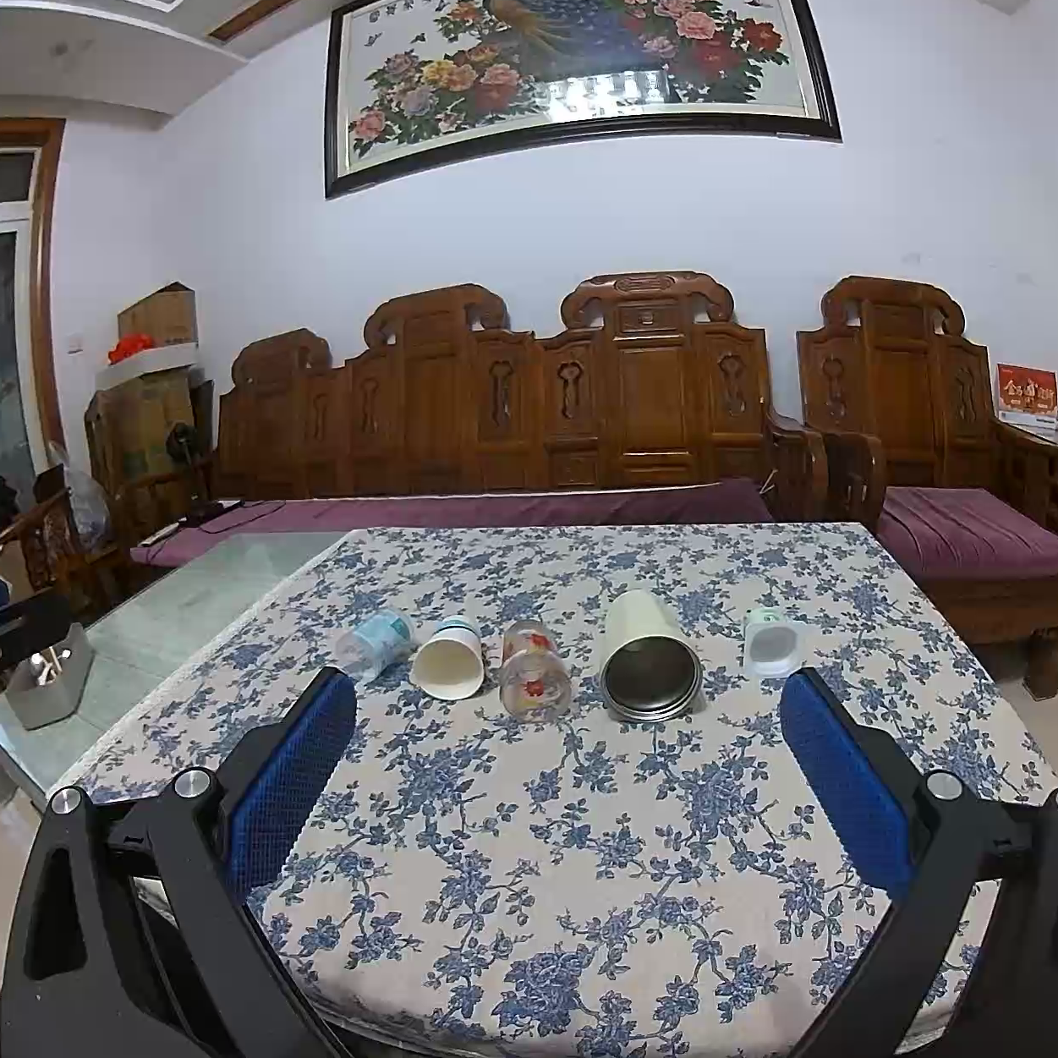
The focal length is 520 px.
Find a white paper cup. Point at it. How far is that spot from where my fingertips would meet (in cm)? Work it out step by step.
Where the fingertips would meet: pixel (572, 672), depth ≈ 12.9 cm
White paper cup: pixel (450, 666), depth ≈ 50.0 cm
Ahead = object depth − fingertip depth = 50.0 − 12.9 = 37.1 cm
Right of the fingertips ≈ -11.8 cm
Down from the fingertips ≈ 10.1 cm
Straight-line distance = √(ahead² + right² + down²) = √(37.1² + (-11.8)² + 10.1²) = 40.2 cm
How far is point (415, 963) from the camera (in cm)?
23.1
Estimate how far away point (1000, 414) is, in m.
1.234
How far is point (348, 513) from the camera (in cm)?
152.6
